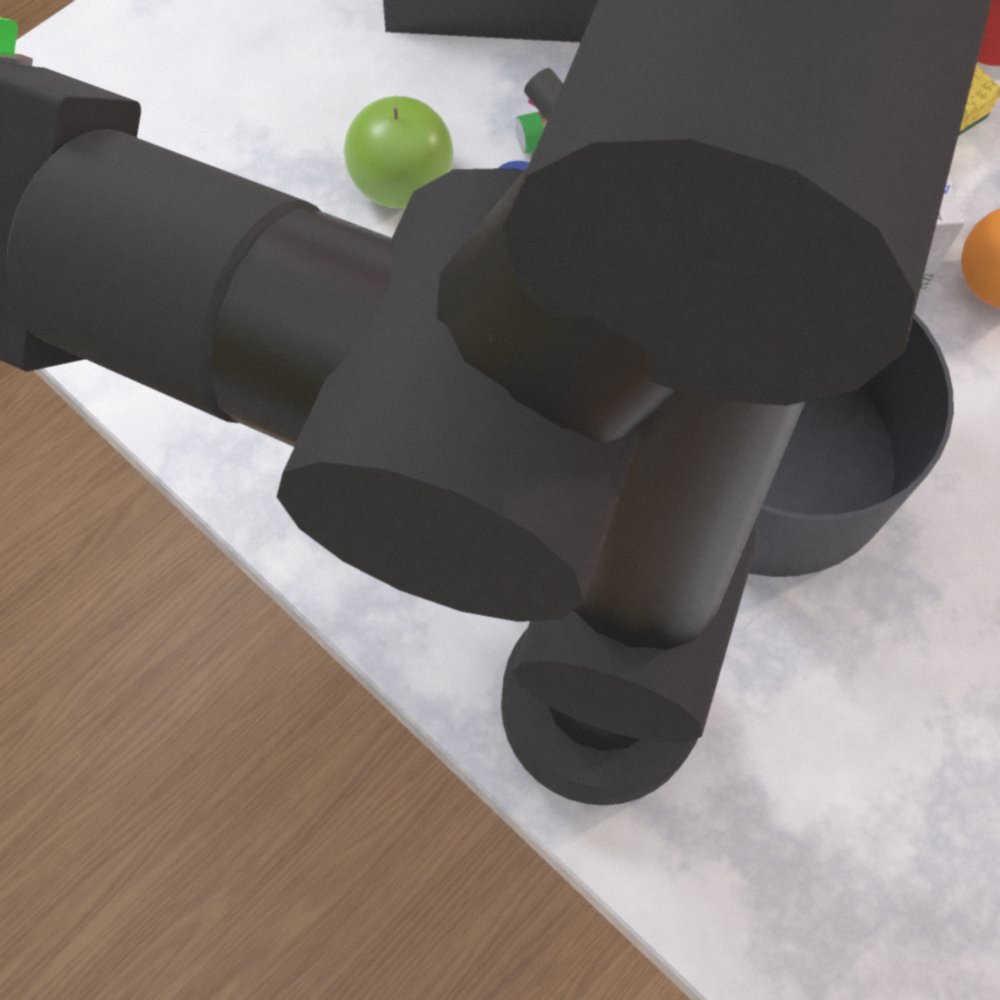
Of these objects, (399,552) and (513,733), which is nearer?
(399,552)

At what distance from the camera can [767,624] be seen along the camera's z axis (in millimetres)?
756

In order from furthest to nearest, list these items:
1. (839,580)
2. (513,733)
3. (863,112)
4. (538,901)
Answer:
1. (538,901)
2. (839,580)
3. (513,733)
4. (863,112)

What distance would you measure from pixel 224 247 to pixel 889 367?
540 millimetres

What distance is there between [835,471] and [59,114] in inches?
21.89

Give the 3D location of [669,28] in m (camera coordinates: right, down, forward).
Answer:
(0.033, -0.091, 0.243)

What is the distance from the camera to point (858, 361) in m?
0.27

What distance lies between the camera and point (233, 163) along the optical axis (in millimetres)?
885

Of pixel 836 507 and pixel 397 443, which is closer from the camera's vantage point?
pixel 397 443

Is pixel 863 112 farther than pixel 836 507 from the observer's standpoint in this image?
No

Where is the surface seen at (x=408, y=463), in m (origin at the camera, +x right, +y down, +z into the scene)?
(-0.022, -0.009, 0.298)

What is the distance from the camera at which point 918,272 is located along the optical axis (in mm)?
243

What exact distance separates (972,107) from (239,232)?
0.70 meters

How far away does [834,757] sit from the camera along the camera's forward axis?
28.53 inches

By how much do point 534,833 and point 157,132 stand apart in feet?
1.82

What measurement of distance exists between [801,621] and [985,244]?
0.28 m

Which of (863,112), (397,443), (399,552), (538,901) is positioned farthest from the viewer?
(538,901)

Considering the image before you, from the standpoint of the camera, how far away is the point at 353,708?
1.52 m

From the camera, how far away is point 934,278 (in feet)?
2.83

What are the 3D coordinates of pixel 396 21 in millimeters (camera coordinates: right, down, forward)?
(-76, -353, 928)

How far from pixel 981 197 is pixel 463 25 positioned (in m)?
0.39

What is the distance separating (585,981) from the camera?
1400 mm

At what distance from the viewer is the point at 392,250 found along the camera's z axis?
1.137ft
